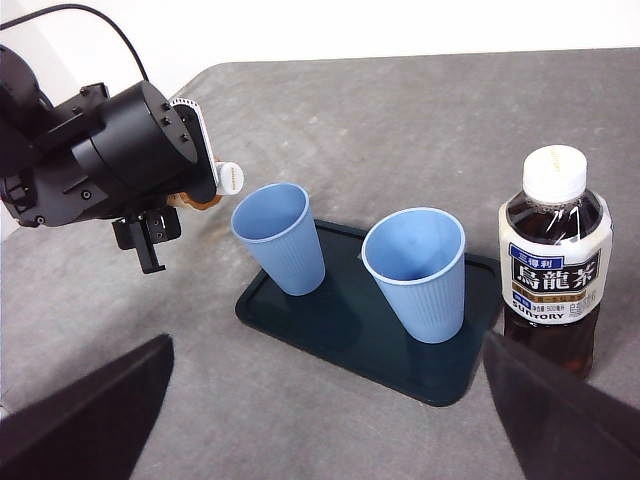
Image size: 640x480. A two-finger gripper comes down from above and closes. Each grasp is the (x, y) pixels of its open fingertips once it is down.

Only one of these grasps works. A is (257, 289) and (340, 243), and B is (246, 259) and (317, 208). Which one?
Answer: B

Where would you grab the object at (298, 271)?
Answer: [[240, 251], [317, 209]]

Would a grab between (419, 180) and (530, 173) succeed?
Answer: No

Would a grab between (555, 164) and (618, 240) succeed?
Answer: Yes

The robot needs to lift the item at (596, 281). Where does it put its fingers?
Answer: [[493, 221], [631, 206]]

